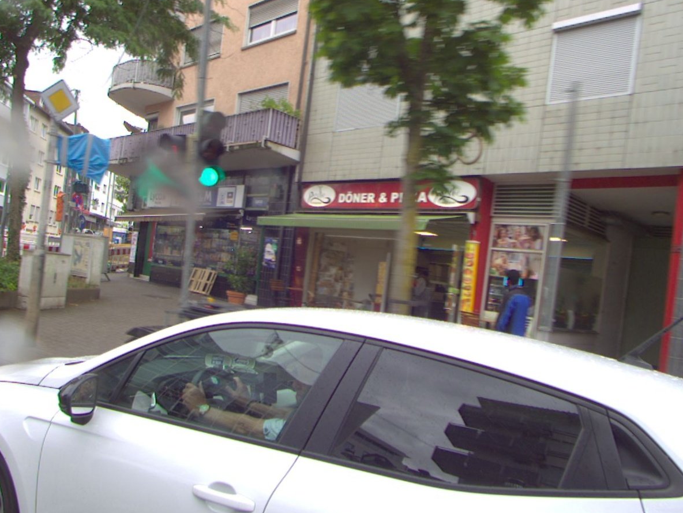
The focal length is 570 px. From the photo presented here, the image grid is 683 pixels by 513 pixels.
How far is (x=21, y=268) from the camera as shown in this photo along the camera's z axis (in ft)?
36.3

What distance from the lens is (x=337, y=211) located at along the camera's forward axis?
50.6 feet

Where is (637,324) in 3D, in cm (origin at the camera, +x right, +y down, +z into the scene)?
(726, 162, 1461)

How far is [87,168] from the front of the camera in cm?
786

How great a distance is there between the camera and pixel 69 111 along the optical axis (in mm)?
7546

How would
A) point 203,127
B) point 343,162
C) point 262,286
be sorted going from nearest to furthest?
1. point 203,127
2. point 343,162
3. point 262,286

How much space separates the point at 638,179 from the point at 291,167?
348 inches

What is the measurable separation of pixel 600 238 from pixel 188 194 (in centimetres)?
1009

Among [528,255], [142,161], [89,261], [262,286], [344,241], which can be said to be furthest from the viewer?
[142,161]

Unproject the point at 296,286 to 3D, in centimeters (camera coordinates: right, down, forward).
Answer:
(-128, 82, 1593)

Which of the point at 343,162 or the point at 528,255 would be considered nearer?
the point at 528,255

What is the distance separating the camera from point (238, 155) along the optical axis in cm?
1611

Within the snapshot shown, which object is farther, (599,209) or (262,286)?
(262,286)

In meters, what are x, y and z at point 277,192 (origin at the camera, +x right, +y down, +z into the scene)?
(-1.90, -1.78, 16.56)

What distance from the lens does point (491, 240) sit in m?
12.7

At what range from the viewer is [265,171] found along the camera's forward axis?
17.2m

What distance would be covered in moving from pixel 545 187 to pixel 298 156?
21.8ft

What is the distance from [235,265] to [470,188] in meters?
6.58

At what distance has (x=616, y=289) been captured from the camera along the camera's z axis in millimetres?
14396

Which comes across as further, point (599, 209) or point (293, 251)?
point (293, 251)

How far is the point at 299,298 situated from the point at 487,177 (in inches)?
246

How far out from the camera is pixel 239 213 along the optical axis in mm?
17780

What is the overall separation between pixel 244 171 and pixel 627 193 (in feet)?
35.6
